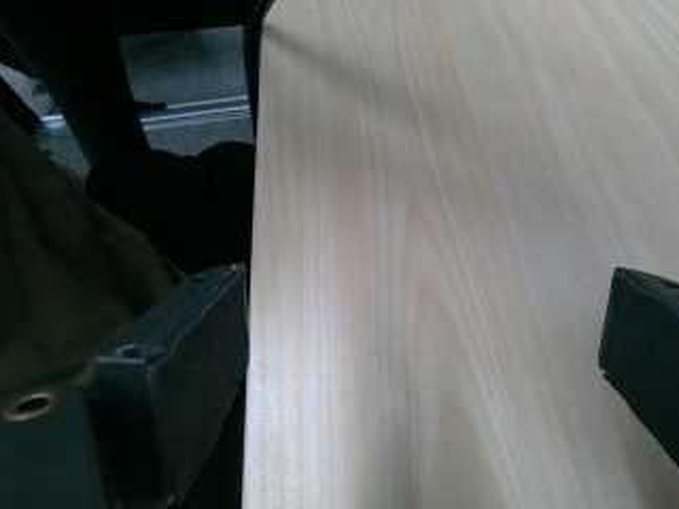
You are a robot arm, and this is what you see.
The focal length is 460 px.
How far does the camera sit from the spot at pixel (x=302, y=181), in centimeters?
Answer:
Roughly 21 centimeters from the viewpoint.
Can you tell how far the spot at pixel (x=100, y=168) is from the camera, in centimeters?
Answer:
I'd say 35 centimeters.
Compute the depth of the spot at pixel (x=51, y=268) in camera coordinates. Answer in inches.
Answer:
The depth is 9 inches.
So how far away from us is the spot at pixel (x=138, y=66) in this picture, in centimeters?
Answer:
It's 137 centimeters away.
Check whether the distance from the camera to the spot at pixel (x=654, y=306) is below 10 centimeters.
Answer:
Yes
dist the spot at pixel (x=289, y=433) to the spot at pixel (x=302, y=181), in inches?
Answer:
4 inches or so.
